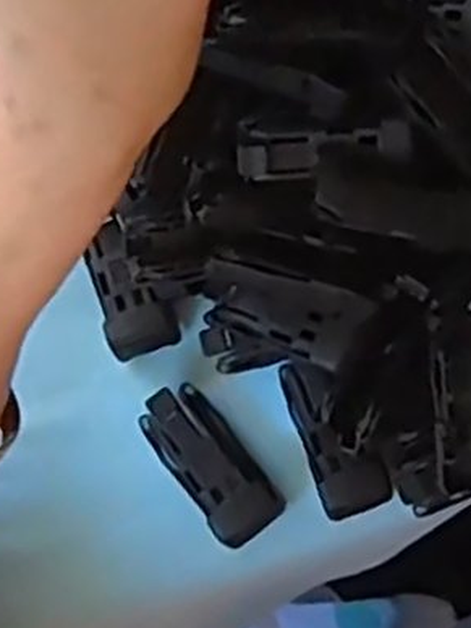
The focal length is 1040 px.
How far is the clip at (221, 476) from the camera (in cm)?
29.8
